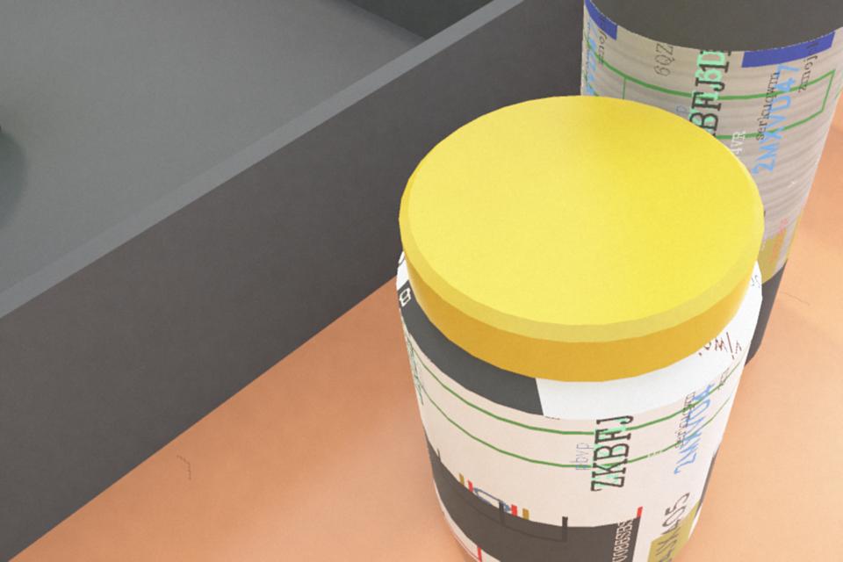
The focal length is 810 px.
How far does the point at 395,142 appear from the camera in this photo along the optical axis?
0.831 ft

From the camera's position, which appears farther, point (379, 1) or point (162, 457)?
point (379, 1)

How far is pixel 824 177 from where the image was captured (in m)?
0.298

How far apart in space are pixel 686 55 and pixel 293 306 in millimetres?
144

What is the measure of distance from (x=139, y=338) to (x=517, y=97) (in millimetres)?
151

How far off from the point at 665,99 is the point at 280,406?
149 mm

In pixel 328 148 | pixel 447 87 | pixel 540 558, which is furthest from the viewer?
pixel 447 87

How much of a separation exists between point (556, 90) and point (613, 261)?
0.572 ft

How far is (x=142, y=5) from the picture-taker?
443mm

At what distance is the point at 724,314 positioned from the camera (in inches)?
5.46

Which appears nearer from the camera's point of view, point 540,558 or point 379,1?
point 540,558

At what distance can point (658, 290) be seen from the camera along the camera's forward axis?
0.134 m

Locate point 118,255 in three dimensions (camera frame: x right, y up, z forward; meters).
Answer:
(-0.076, 0.006, 0.204)

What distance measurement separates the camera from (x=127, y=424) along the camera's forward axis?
0.772ft

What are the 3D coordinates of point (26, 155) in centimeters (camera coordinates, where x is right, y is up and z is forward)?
(-17.4, 5.5, 35.9)

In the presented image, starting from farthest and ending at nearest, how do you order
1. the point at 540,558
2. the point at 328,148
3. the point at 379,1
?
the point at 379,1
the point at 328,148
the point at 540,558

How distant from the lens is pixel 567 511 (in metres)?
0.167

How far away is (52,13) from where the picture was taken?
17.66 inches

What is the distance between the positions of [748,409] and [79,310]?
0.186 meters

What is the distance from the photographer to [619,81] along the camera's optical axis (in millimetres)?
180

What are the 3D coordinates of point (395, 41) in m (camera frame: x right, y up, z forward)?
(-0.012, 0.115, 0.389)

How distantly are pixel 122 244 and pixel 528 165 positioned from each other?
0.106 m
